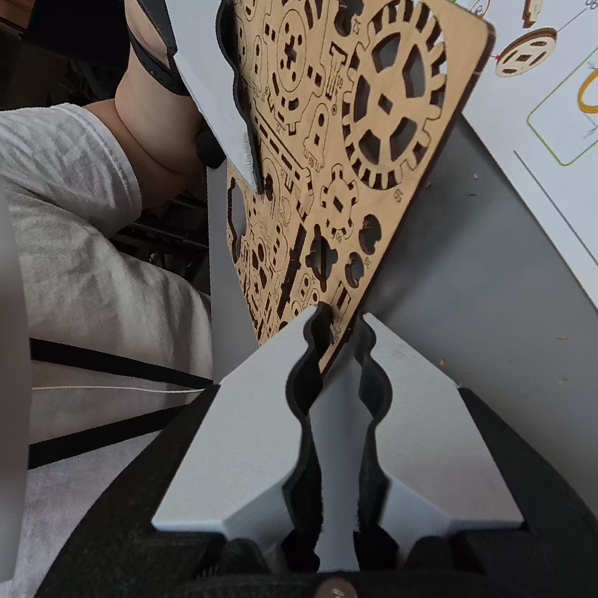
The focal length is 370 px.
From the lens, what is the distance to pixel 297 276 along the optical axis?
0.171 meters

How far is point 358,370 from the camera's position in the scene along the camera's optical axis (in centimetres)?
15.5

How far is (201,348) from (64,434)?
0.135 m

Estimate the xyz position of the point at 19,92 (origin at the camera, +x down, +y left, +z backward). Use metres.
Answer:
(-2.219, 3.056, -4.890)

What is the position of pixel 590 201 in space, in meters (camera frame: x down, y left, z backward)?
(-0.024, -0.075, -0.090)

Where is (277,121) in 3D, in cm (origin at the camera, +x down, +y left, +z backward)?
(-7.1, 0.7, -16.7)

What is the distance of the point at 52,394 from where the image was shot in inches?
10.91

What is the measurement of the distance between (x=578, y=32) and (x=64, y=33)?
55.72 inches

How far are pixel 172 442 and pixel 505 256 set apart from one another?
0.104m

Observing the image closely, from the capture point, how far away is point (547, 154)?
0.337 ft

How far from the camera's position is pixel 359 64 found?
0.361ft

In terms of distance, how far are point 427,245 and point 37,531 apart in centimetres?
28.0

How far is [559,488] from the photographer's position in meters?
0.060

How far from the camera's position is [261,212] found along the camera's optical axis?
205mm

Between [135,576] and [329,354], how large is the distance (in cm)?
10.7

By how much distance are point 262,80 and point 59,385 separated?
246 millimetres

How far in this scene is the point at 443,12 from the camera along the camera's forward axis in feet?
0.266

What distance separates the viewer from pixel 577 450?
0.079 m
